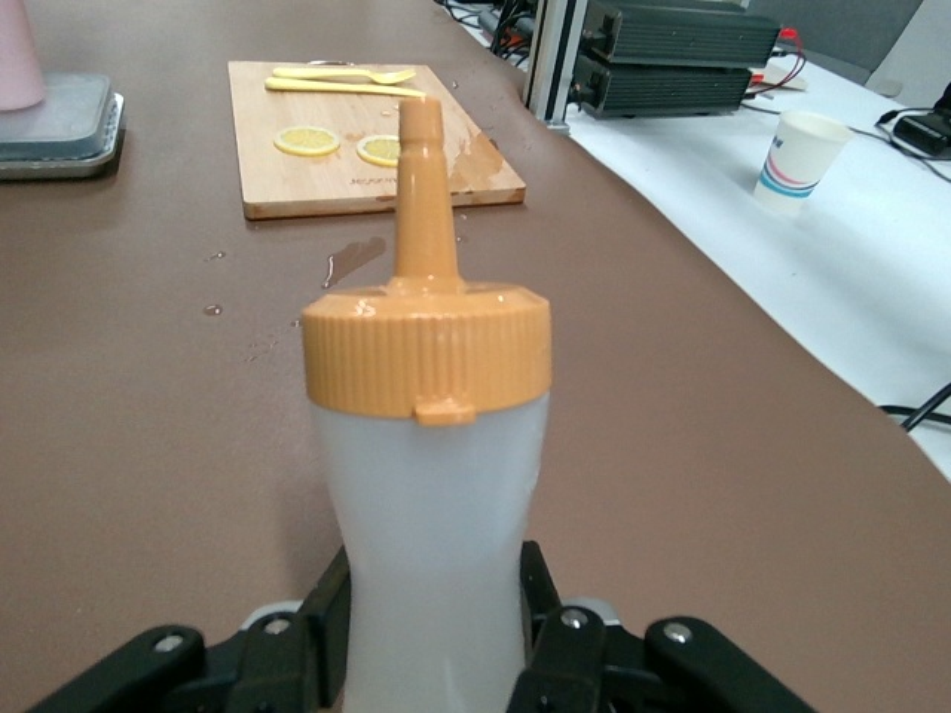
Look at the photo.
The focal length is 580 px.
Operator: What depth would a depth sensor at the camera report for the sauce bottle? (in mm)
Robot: ~119 millimeters
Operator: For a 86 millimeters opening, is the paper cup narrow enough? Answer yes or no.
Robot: Yes
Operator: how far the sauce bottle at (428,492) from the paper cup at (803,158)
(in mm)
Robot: ~608 millimeters
